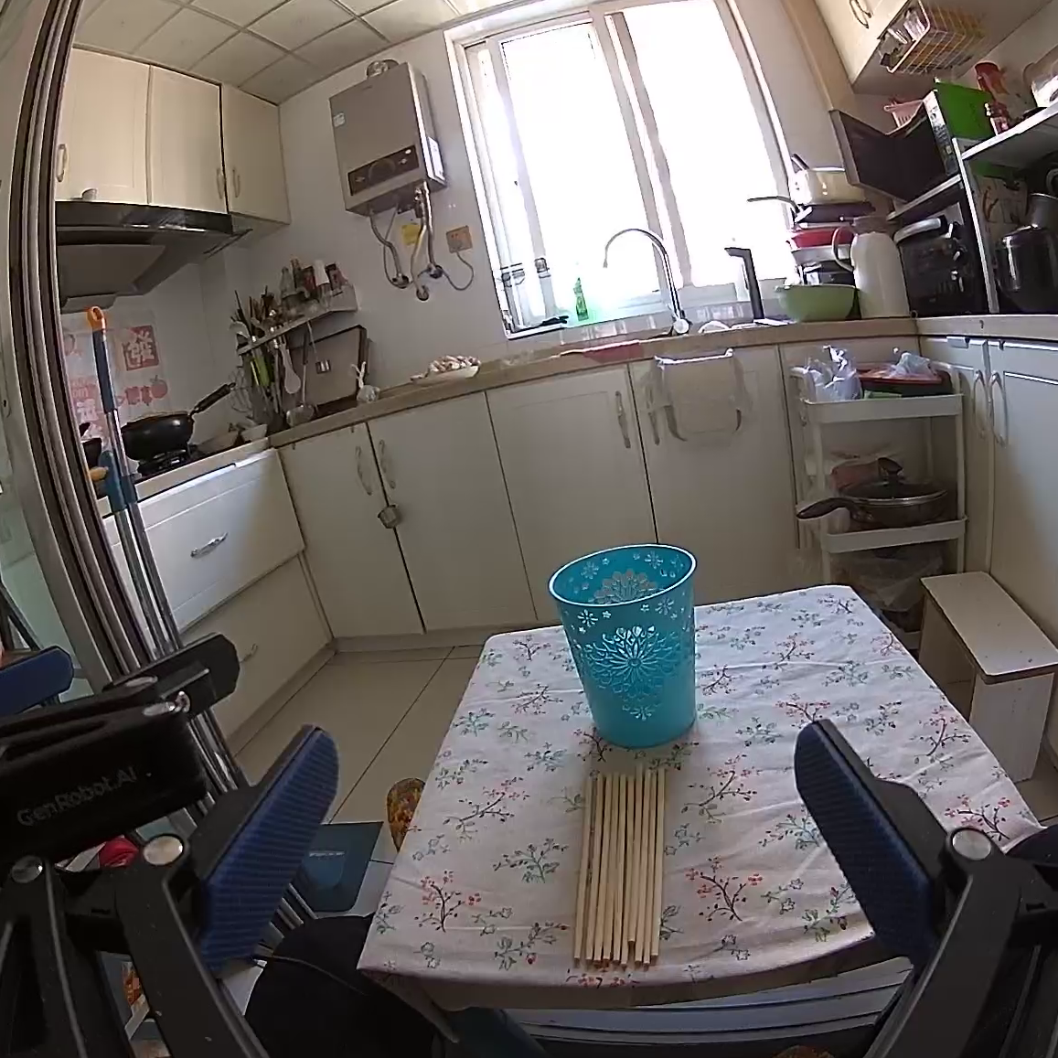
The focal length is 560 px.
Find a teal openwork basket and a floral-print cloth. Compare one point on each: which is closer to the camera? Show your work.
Teal openwork basket: pixel (625, 632), depth ≈ 44.6 cm
Floral-print cloth: pixel (477, 908), depth ≈ 34.9 cm
Depths: 34.9 < 44.6
Closer to the camera: floral-print cloth
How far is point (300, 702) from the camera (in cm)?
155.1
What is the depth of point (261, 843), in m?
0.082
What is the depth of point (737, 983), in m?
0.261
